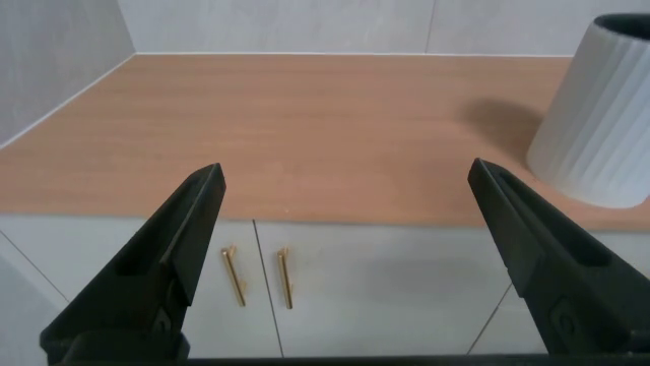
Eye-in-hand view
Input: What depth would a depth sensor at the camera report for pixel column 65, row 161? I need it in centimetres. Return JSON.
Output: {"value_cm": 53.0}
Input: From where the camera stands, is pixel column 248, row 190 or pixel column 306, row 116 closer? Return JSON.
Output: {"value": "pixel column 248, row 190"}
Input: I'd like the distance from the camera to pixel column 331, row 129. I need it in centimetres. Return JSON.
Output: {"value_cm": 60.1}
Input: Distance of pixel column 310, row 332 from camera < 60 centimetres? Return JSON.
Output: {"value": false}
Input: Tell me the distance from the viewpoint to pixel column 20, row 192. I need it in centimetres. Return JSON.
Output: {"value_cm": 47.2}
Input: For this image, determine the depth of pixel column 59, row 238. I need it in centimetres. Return JSON.
Output: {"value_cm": 51.7}
Input: Please estimate how far pixel column 59, row 238 lies from pixel column 306, row 116. I need it in centimetres. Return JSON.
Output: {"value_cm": 46.1}
